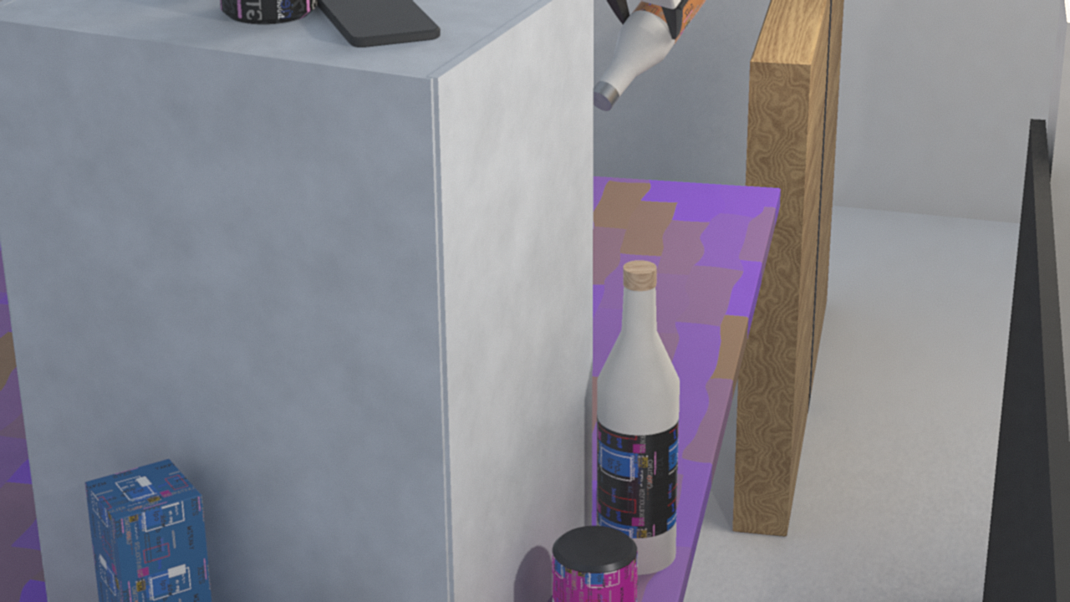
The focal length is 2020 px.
For the log: distance between pixel column 7, row 33 and the bottle at column 639, row 428? 2 feet
Please give distance of pixel column 660, row 127 from pixel column 597, row 364. 7 feet
Estimate the camera's range to pixel column 597, row 364. 8 feet
Say how far pixel column 606, row 98 is from pixel column 1058, row 589. 3 feet
For this image, determine the depth of the bottle at column 639, row 428. 6 feet
